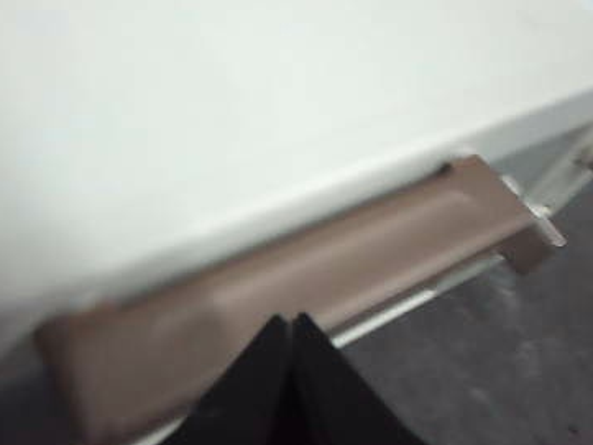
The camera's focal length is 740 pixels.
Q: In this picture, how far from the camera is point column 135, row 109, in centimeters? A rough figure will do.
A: 17 centimeters
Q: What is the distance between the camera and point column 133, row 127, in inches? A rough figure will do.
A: 7 inches
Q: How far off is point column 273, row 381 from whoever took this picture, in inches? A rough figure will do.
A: 4 inches
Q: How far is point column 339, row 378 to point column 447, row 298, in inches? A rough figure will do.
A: 14 inches
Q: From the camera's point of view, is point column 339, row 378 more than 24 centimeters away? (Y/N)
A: N
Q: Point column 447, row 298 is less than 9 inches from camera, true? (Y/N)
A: N
